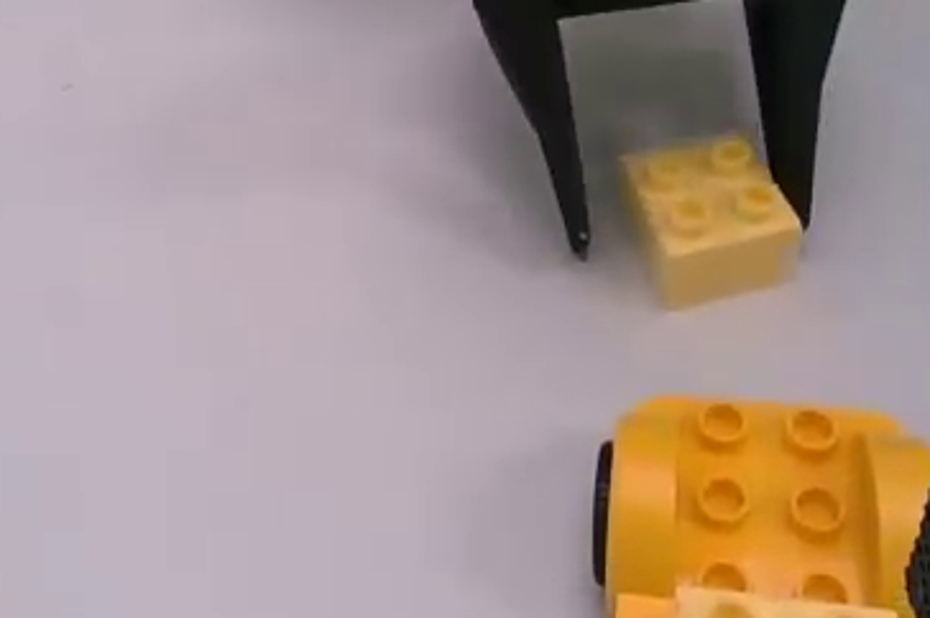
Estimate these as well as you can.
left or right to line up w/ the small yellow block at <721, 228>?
Right

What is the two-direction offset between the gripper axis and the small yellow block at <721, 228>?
Right: 0.066 metres, then down: 0.040 metres

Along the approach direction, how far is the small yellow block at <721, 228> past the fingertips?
0.131 metres

